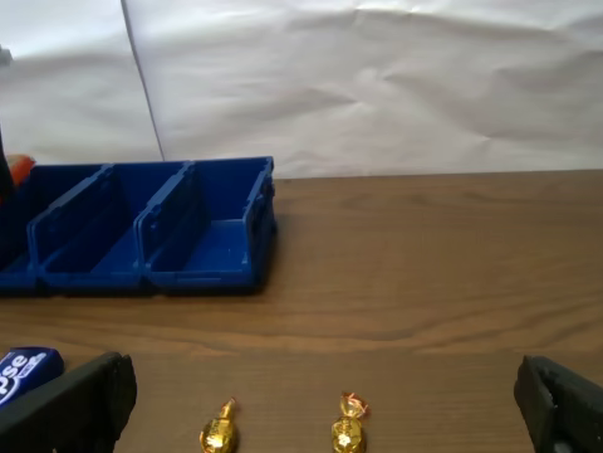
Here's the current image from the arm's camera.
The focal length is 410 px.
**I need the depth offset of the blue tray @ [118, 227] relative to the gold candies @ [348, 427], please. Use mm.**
Around 245 mm

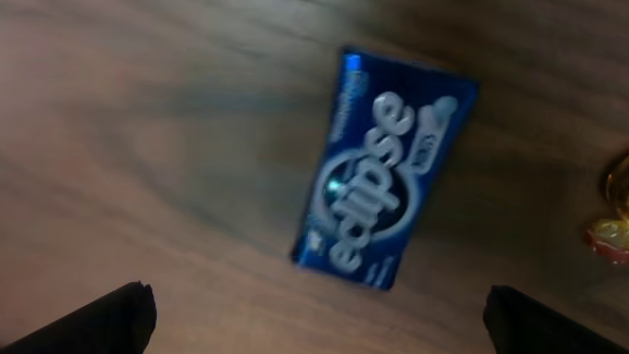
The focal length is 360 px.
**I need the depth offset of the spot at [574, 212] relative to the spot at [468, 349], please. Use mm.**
Around -32 mm

